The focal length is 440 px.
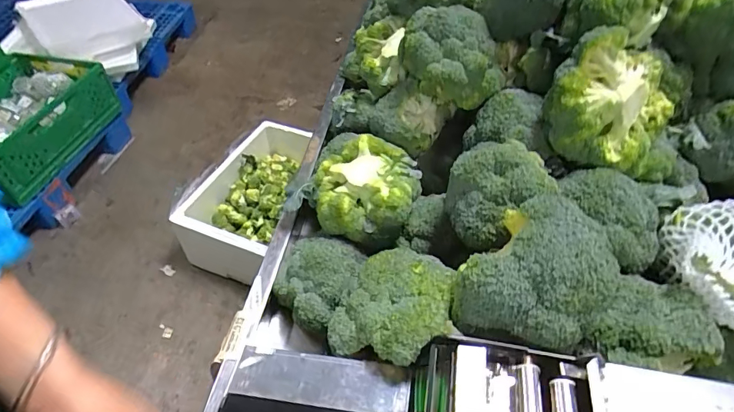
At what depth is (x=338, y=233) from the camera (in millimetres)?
483

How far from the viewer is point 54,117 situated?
1577 mm

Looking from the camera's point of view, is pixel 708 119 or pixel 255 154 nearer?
pixel 708 119

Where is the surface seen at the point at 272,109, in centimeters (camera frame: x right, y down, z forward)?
(-48.0, -49.1, 226.1)

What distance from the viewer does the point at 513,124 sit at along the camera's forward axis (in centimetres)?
50.3

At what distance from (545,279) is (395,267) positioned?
12.3 cm

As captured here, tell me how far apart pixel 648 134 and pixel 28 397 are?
1.971 ft

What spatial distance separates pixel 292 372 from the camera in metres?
0.36

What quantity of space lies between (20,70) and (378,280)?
198.5 centimetres

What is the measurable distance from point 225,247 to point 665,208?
1138mm

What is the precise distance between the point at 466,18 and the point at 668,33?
0.28 metres

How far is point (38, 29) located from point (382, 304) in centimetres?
225.6

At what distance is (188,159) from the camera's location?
1.96 m

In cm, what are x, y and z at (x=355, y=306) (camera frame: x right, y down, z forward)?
(-1.0, 8.5, 37.7)

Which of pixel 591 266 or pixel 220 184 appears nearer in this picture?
pixel 591 266

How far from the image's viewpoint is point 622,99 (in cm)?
43.7

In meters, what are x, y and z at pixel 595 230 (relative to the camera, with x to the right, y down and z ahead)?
(0.166, 0.018, 0.324)

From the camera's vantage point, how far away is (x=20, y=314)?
0.31 meters

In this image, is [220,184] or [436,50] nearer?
[436,50]

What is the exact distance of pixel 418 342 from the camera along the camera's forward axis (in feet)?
1.08

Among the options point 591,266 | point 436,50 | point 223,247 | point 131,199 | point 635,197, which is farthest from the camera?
point 131,199

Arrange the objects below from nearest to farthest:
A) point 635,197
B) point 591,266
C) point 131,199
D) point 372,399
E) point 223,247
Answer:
point 591,266, point 372,399, point 635,197, point 223,247, point 131,199

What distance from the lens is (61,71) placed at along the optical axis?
1723 millimetres
